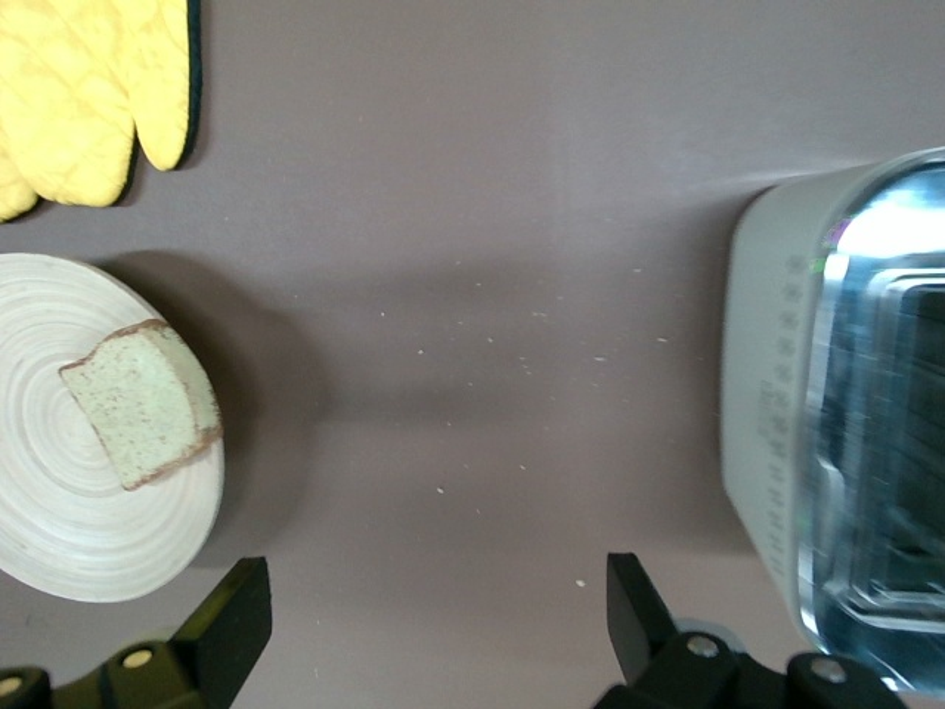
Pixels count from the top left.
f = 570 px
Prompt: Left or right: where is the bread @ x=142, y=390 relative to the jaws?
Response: Left.

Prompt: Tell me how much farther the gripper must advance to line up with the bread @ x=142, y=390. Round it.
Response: Roughly 30cm ahead of the tips.

